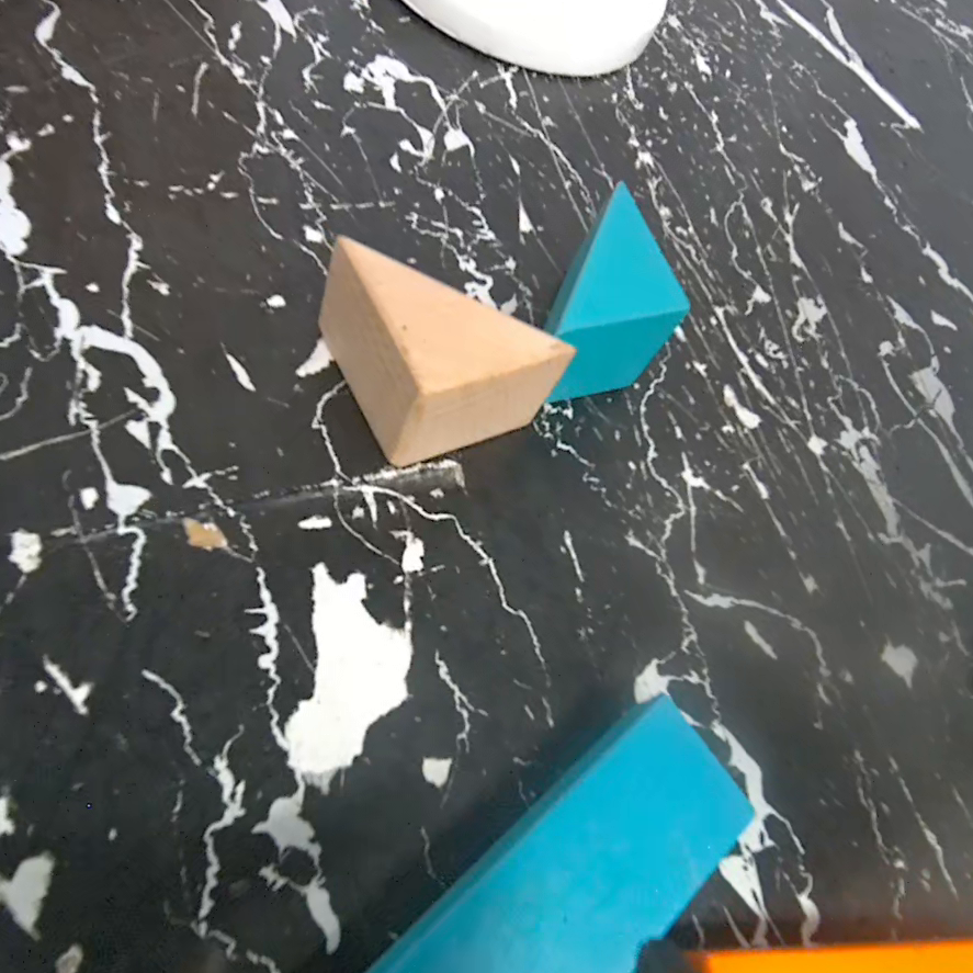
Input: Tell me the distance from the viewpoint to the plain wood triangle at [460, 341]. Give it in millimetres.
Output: It's 155mm away.
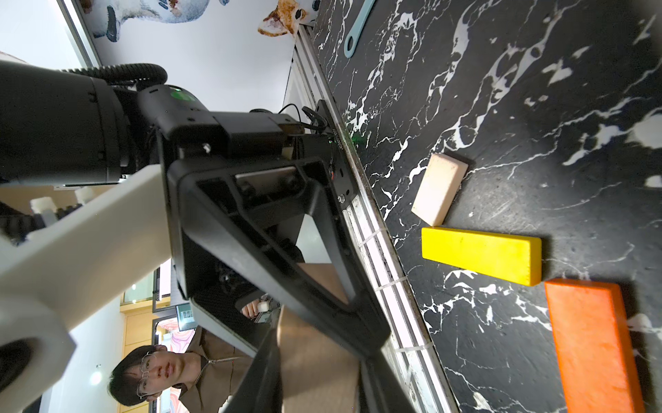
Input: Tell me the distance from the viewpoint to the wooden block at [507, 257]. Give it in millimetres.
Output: It's 167mm away.
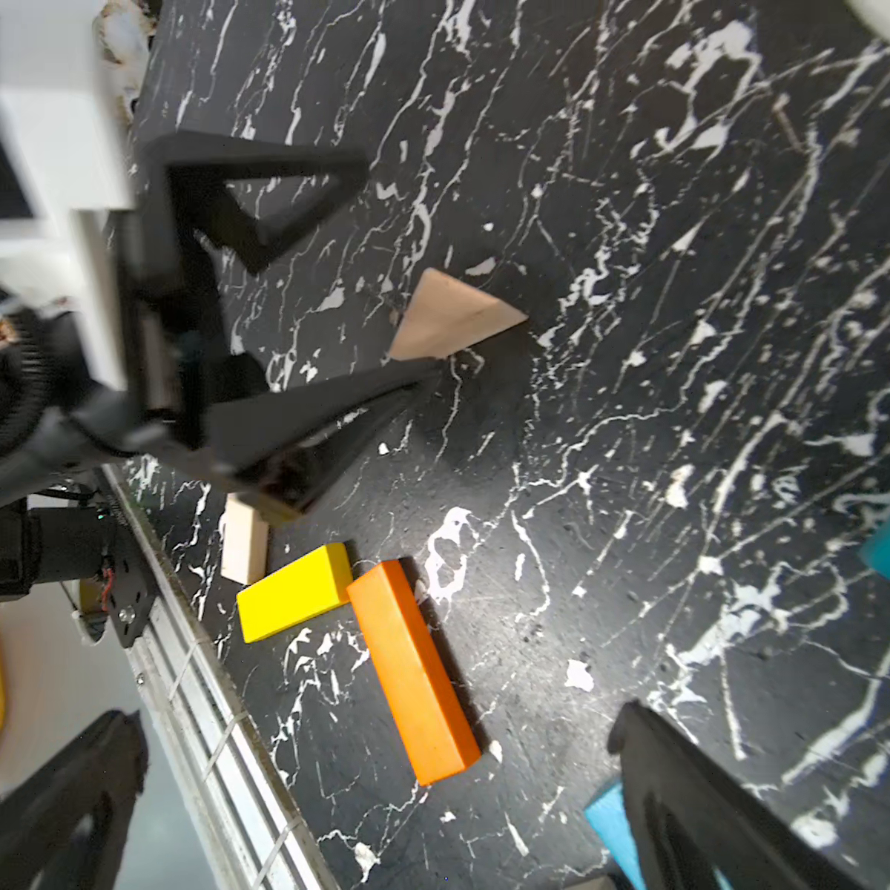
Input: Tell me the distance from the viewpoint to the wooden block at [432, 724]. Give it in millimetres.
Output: It's 219mm away.
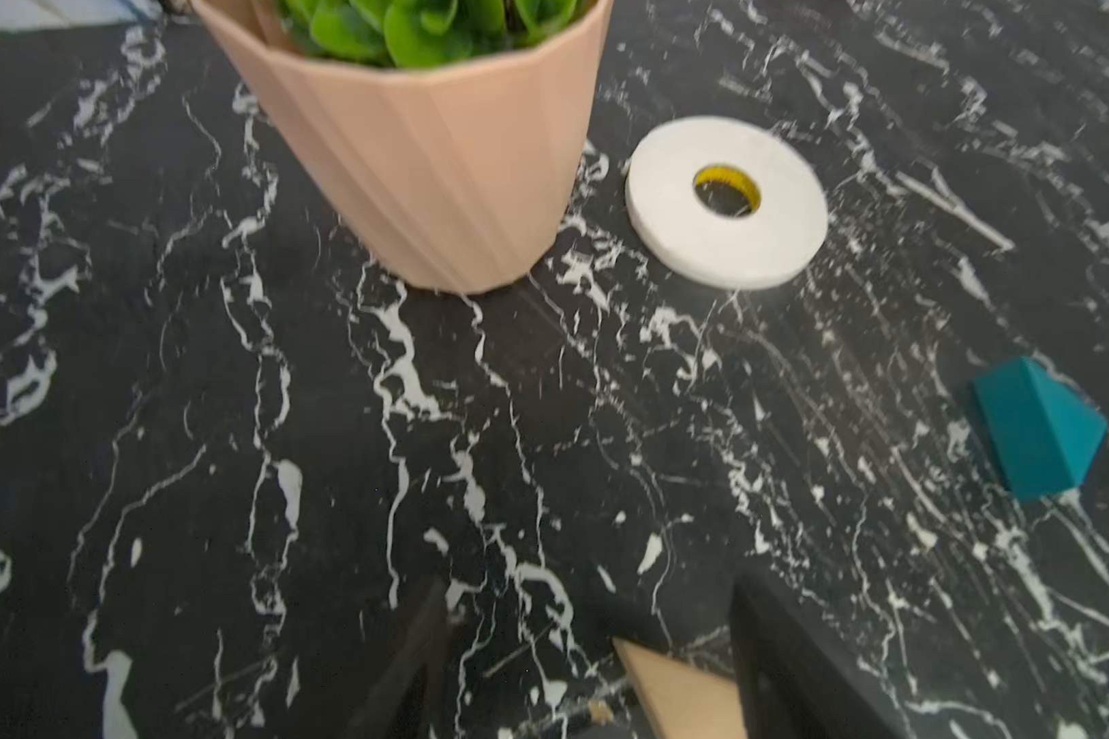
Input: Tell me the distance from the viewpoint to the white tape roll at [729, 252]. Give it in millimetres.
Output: It's 250mm away.
